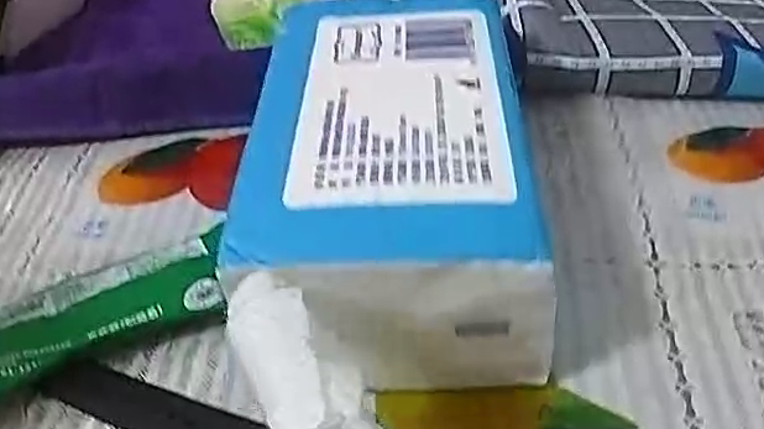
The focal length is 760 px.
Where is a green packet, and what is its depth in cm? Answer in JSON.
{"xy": [147, 293], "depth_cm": 26.4}
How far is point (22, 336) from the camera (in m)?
0.253
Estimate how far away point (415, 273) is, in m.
0.193
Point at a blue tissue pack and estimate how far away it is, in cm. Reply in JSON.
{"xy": [387, 171], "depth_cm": 21.2}
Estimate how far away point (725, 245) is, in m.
0.255
